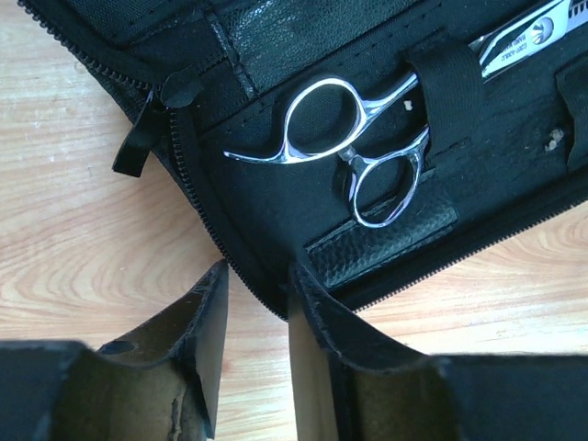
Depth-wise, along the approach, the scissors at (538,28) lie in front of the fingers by 43 mm.
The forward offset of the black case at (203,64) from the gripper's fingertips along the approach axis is 24 mm.
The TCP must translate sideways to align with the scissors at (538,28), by 87 mm to the right.
